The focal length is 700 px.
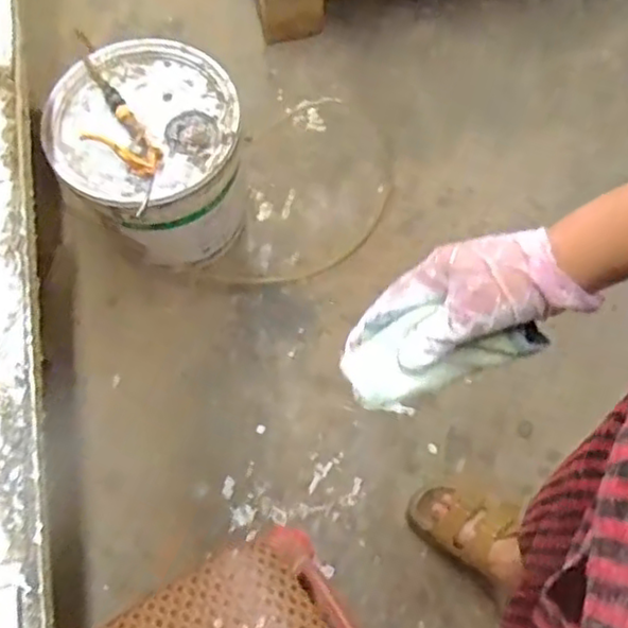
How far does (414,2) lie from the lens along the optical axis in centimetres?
147.8

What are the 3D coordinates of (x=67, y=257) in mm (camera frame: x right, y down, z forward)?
(-413, -95, 1173)

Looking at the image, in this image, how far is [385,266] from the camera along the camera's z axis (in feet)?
4.141

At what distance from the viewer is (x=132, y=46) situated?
1.128 m

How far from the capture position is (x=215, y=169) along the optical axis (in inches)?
41.28

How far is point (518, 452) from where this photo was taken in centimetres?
117.3

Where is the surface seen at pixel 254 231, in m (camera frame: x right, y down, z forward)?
(-0.113, -0.155, 1.330)

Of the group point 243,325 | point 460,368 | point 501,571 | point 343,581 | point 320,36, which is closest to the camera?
point 460,368

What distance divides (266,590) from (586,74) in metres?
1.323

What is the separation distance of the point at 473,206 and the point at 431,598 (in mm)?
659

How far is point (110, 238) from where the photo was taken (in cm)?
119.9

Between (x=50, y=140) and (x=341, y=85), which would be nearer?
(x=50, y=140)

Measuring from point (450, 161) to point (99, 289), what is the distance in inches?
26.62

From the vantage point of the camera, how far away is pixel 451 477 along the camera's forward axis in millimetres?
1176

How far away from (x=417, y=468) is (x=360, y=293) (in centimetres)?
31.8

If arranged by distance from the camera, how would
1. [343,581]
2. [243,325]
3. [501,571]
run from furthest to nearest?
[243,325] → [343,581] → [501,571]

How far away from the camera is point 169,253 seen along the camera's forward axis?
1.219m

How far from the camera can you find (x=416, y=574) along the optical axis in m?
1.101

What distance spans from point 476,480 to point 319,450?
0.879ft

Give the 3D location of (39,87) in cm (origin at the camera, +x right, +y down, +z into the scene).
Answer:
(-59.3, -48.9, 152.6)

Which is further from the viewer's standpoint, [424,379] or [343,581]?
[343,581]

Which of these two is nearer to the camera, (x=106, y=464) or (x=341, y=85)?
(x=106, y=464)

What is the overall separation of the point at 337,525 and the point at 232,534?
17.6cm
